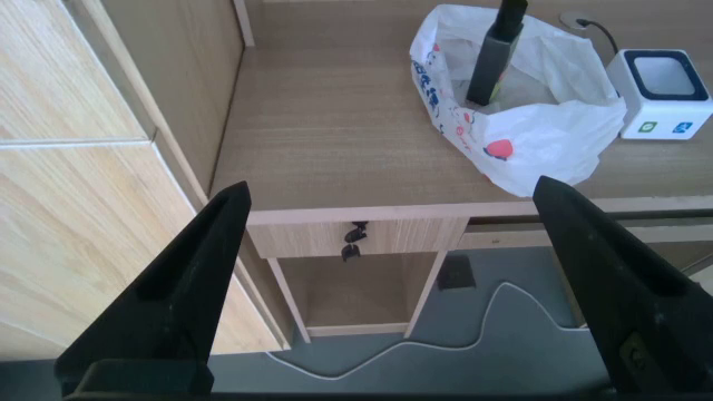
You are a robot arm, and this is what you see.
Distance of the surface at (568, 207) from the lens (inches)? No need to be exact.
4 in.
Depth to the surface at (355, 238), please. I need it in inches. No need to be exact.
19 in.
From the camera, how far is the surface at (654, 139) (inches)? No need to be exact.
20 in.
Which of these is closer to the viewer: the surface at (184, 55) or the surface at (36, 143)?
The surface at (36, 143).
